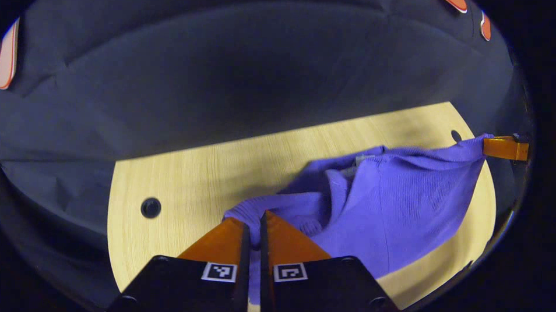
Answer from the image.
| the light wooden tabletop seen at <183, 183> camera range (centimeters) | 35.6 |
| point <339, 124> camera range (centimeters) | 41.9 |
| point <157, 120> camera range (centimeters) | 23.2 |
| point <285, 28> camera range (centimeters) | 13.3 |
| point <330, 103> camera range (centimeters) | 30.8 |
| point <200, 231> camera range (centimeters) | 30.6 |
